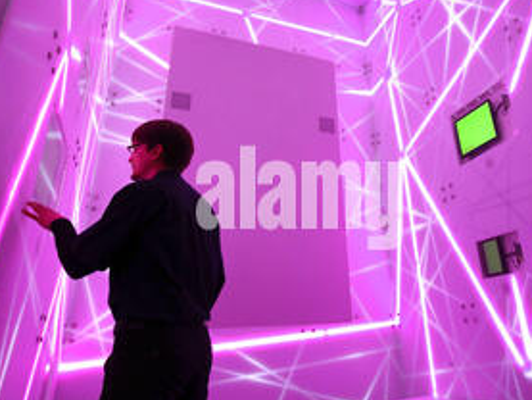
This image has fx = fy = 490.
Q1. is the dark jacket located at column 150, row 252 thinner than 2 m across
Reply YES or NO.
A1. YES.

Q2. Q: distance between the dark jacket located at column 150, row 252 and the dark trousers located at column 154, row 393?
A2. Around 0.55 m.

